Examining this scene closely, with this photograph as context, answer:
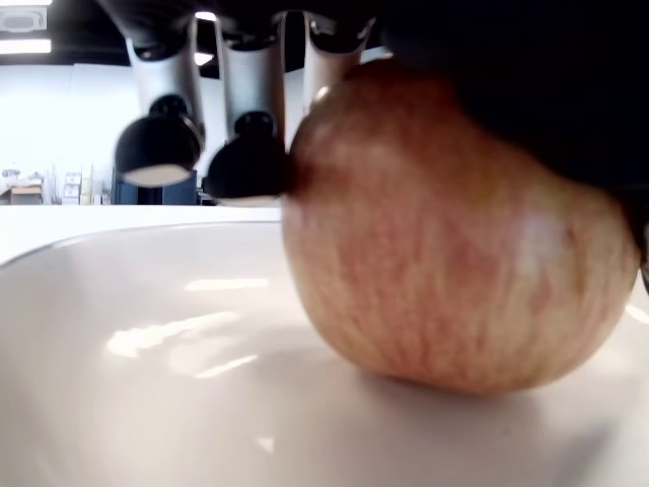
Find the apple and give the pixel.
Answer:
(446, 234)

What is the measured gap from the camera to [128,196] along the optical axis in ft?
14.358

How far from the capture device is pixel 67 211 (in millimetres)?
485
